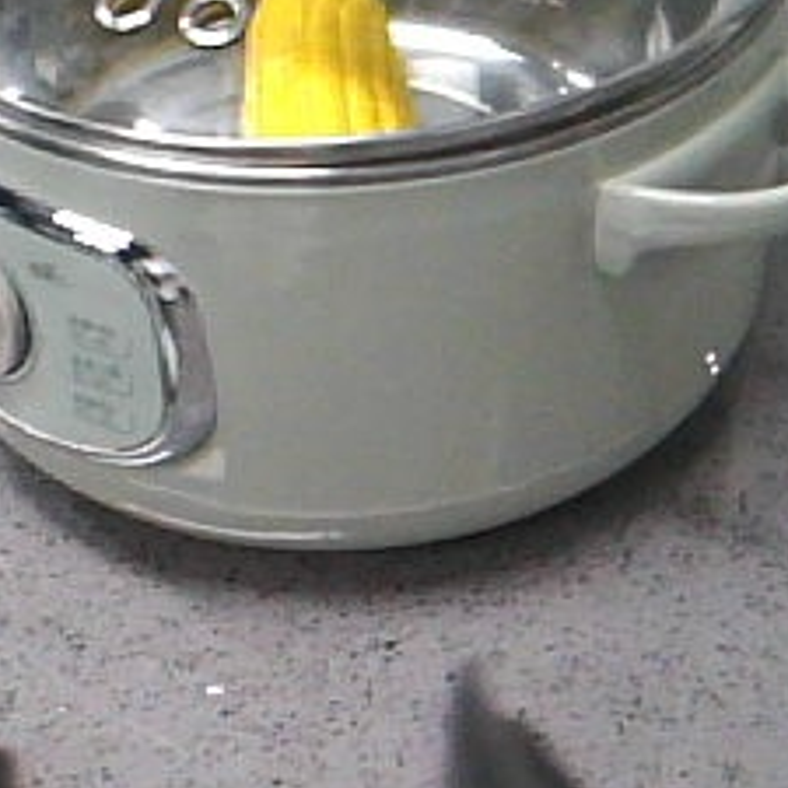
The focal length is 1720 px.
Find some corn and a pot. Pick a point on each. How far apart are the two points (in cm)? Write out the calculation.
Corn: pixel (323, 54), depth ~ 48.6 cm
Pot: pixel (330, 334), depth ~ 38.8 cm
Gap in the image plane ~ 8.2 cm
Depth gap = 48.6 - 38.8 = 9.8 cm
Distance = sqrt(gap in the image plane**2 + depth gap**2) = sqrt(8.2**2 + 9.8**2) = 12.8 cm
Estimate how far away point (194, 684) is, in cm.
43.8
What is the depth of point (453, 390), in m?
0.403
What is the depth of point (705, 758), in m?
0.410
